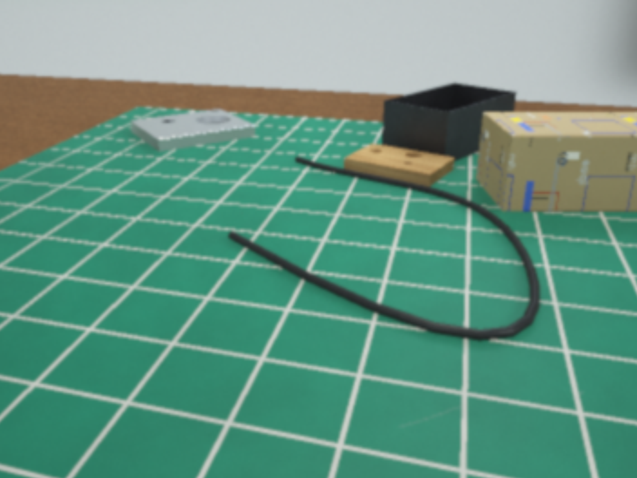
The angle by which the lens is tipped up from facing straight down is 65 degrees.
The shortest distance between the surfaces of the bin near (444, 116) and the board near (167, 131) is 14.5 centimetres.
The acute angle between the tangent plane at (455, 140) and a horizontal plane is 90 degrees.
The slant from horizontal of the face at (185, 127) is 2 degrees.
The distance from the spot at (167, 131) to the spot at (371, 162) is 23.4 centimetres.
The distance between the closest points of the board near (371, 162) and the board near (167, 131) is 14.1 centimetres.
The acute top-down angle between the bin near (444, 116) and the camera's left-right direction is 47 degrees.
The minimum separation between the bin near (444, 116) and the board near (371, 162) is 0.6 centimetres.
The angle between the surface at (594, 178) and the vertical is 0 degrees.
